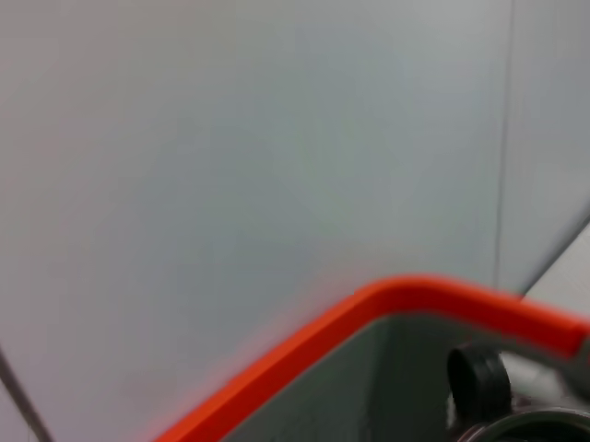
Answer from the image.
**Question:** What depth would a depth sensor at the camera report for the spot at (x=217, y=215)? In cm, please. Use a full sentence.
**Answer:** In camera coordinates, the spot at (x=217, y=215) has a depth of 26.4 cm.

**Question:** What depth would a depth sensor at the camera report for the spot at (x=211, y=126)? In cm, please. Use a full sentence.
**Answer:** In camera coordinates, the spot at (x=211, y=126) has a depth of 24.7 cm.

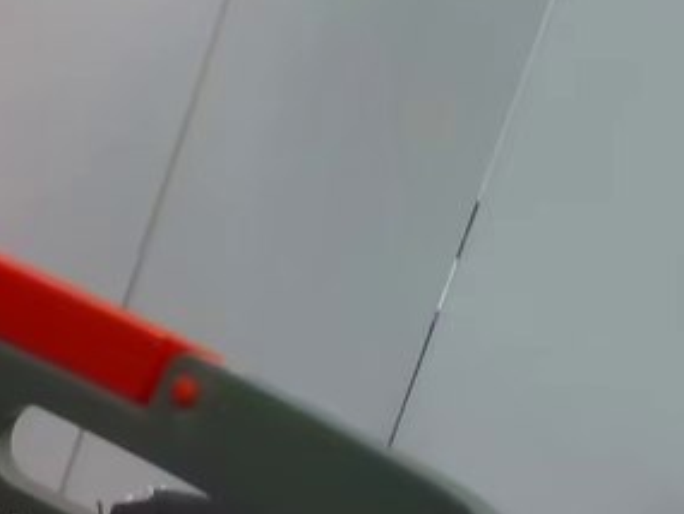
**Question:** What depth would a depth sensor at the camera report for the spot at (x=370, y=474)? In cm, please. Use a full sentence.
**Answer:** In camera coordinates, the spot at (x=370, y=474) has a depth of 42.3 cm.

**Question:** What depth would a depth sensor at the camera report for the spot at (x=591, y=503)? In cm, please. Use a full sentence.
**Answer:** In camera coordinates, the spot at (x=591, y=503) has a depth of 95.9 cm.

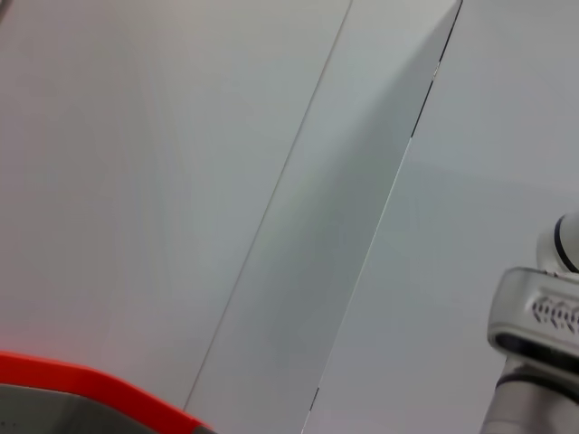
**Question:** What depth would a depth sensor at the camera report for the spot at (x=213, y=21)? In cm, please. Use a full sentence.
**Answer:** In camera coordinates, the spot at (x=213, y=21) has a depth of 55.1 cm.

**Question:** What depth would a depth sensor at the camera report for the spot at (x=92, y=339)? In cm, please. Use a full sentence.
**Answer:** In camera coordinates, the spot at (x=92, y=339) has a depth of 52.2 cm.

